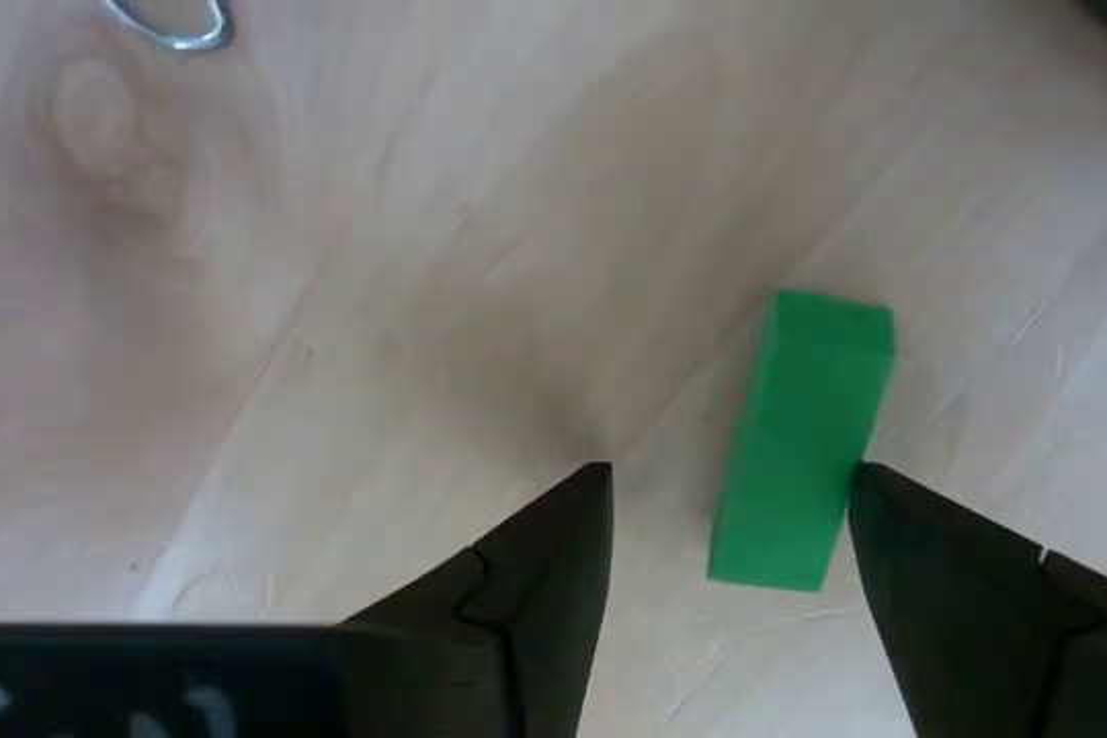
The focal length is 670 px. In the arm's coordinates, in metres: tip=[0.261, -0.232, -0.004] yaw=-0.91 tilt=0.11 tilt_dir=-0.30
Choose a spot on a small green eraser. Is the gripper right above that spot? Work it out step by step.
Small green eraser: pixel (802, 439)
Spot straight below the gripper: (714, 491)
Offset right in the image ≈ 0.013 m
Offset up in the image ≈ 0.010 m
Image right, in the arm's axes = (cos(yaw), sin(yaw)) = (cos(-0.91), sin(-0.91)) = (0.614, -0.790)
Image up, in the arm's axes = (-sin(yaw), cos(yaw)) = (0.790, 0.614)
Move = offset right * image right + offset up * image up = 0.013 * (0.614, -0.790) + 0.010 * (0.790, 0.614) = (0.016, -0.004) m
Goal = tip + move = (0.261, -0.232) + (0.016, -0.004) = (0.277, -0.236) m
Length of the move = sqrt(0.016^2 + (-0.004)^2) = 0.016 m
Lined up (within 0.02 m)? 0.016 < 0.02, so yes
